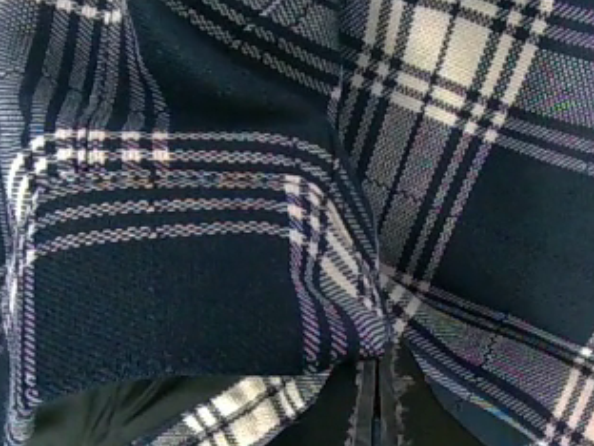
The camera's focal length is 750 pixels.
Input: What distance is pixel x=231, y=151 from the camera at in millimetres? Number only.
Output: 162
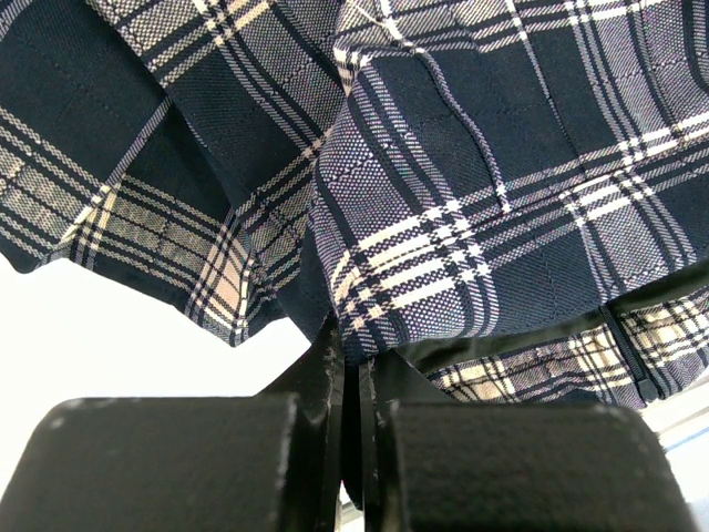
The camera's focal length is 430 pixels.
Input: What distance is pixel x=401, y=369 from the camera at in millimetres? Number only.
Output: 92
